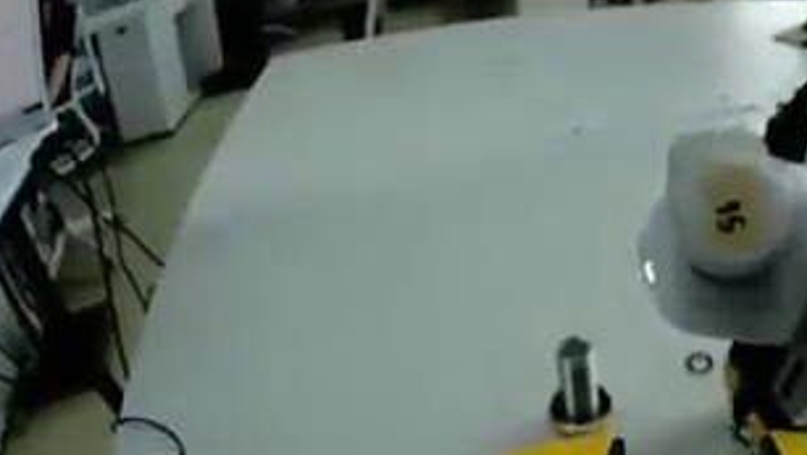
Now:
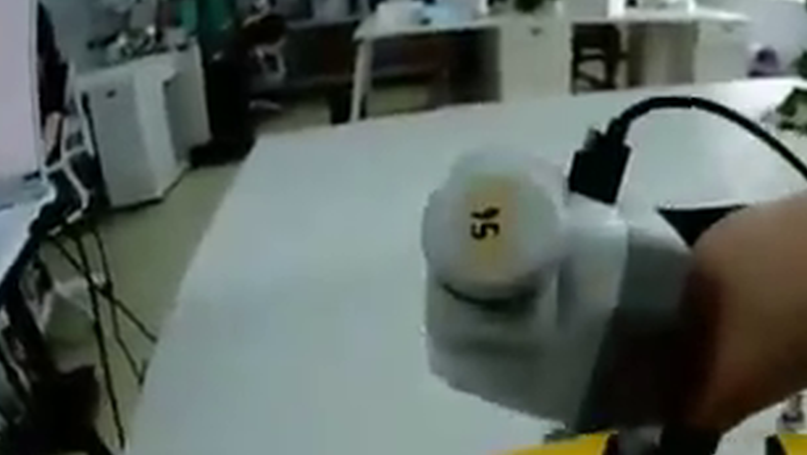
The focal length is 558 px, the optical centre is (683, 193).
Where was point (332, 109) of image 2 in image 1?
[345, 29]
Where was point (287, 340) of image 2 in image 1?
[295, 256]
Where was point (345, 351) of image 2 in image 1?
[354, 264]
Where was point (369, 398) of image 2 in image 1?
[377, 312]
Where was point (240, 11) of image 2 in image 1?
out of view
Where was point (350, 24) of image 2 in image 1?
out of view
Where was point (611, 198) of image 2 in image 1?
moved
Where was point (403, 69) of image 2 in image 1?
out of view
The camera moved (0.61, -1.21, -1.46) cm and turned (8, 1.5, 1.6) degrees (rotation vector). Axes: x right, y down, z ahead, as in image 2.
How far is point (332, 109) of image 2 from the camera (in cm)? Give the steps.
Same point in image 1: (345, 29)
Lens distortion: too large to triangulate
Estimated depth ~ 347.2 cm
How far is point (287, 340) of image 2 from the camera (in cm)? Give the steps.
Same point in image 1: (295, 256)
Lens distortion: too large to triangulate
Estimated depth ~ 40.3 cm
